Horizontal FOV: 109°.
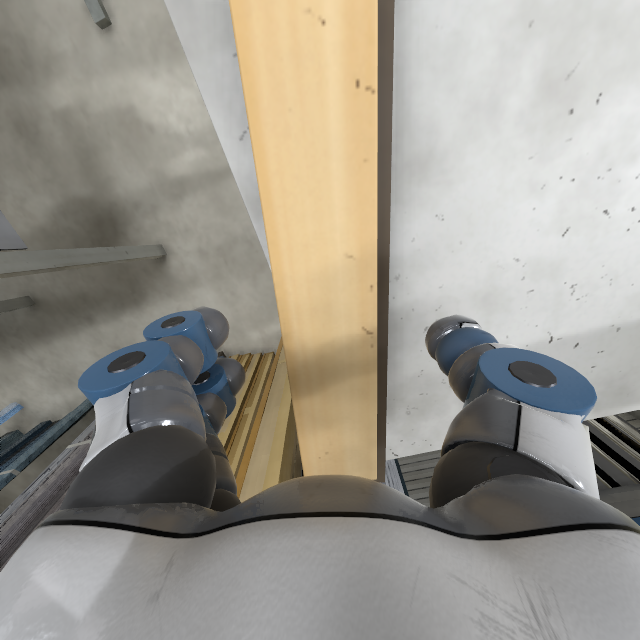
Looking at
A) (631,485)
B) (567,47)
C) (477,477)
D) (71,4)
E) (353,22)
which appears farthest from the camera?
(71,4)

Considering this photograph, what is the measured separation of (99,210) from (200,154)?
1.589 feet

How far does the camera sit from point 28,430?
134.3 centimetres

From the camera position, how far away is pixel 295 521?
0.093ft

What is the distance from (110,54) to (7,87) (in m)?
0.399

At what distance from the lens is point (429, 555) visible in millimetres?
26

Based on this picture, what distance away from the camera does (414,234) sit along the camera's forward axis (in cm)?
19.6

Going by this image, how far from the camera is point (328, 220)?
0.322 ft

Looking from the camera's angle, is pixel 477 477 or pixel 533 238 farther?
pixel 533 238

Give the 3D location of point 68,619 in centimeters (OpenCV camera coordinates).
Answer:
(-2.8, 3.4, 2.5)

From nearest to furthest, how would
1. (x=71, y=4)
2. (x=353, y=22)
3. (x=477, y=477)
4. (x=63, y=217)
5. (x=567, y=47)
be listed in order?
1. (x=477, y=477)
2. (x=353, y=22)
3. (x=567, y=47)
4. (x=71, y=4)
5. (x=63, y=217)

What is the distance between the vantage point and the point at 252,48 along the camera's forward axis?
80 millimetres

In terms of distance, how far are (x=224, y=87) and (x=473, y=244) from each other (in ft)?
0.760

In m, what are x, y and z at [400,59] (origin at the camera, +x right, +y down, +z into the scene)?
(0.056, -0.182, 0.157)

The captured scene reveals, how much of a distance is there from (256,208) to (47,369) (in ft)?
5.691

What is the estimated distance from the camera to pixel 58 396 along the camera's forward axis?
124.6 cm

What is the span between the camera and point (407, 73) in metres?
0.160

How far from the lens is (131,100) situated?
0.782 m

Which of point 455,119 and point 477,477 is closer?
point 477,477

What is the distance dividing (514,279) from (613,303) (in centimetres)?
10.0

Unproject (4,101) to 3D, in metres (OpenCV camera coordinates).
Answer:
(-1.110, -0.769, 0.794)

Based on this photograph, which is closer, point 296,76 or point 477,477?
point 477,477

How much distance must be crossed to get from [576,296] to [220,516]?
314 mm
